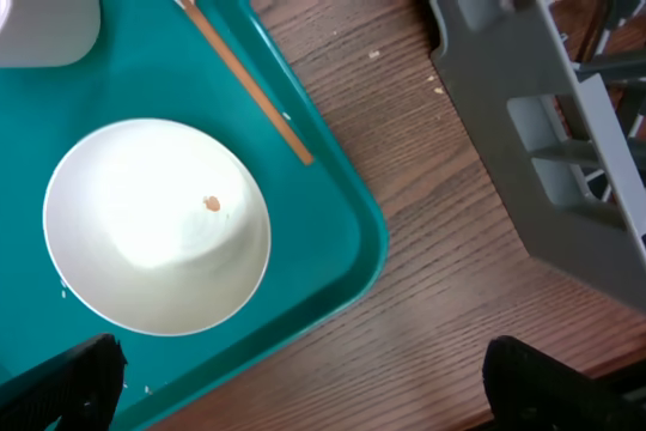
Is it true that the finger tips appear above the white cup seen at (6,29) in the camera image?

no

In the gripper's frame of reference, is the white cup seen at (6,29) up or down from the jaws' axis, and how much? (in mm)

up by 74

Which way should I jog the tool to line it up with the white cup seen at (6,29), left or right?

left

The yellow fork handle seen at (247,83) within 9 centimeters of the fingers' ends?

no

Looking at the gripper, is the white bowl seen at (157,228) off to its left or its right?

left

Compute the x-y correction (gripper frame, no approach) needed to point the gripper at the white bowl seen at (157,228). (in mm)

left by 94, then down by 40

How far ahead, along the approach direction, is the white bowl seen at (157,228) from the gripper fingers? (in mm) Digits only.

149

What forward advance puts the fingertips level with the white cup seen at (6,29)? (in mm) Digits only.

89

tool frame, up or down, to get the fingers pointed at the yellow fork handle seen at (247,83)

up

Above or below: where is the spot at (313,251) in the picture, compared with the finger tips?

above

